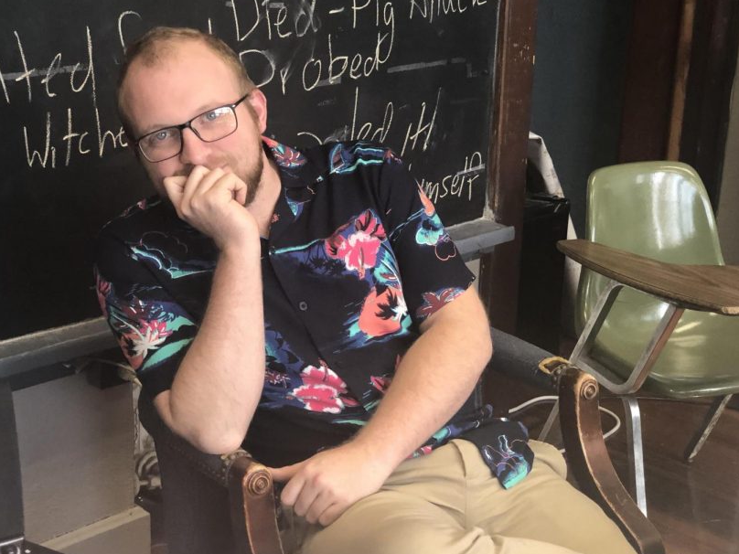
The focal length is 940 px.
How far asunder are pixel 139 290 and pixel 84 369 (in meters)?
0.48

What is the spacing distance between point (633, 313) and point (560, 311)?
2.18 feet

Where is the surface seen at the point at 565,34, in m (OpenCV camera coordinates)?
(0.71, -0.88, 3.42)

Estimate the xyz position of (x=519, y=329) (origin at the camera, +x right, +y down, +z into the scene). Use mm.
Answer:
(482, 169, 3027)

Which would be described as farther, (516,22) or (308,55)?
(516,22)

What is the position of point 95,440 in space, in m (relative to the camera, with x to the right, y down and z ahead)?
(-0.54, 0.32, 1.86)

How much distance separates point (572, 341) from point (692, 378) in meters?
1.37

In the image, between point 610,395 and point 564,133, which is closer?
point 610,395

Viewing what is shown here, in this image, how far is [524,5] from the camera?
2435mm

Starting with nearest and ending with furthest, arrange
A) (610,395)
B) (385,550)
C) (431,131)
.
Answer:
(385,550) < (431,131) < (610,395)

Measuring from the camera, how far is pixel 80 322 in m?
1.70

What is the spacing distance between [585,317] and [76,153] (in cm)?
127

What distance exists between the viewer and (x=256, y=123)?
4.74 feet

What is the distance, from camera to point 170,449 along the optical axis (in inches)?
53.8

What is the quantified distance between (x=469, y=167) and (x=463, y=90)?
0.66ft

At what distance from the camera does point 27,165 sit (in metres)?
1.56

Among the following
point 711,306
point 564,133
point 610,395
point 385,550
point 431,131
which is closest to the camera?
point 385,550

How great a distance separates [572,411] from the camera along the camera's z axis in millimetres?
1453

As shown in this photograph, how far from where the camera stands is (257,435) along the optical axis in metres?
1.48

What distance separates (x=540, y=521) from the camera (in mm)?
1395

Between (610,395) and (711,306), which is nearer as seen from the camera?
(711,306)

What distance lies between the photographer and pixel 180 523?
1369mm

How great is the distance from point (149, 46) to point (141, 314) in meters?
0.39
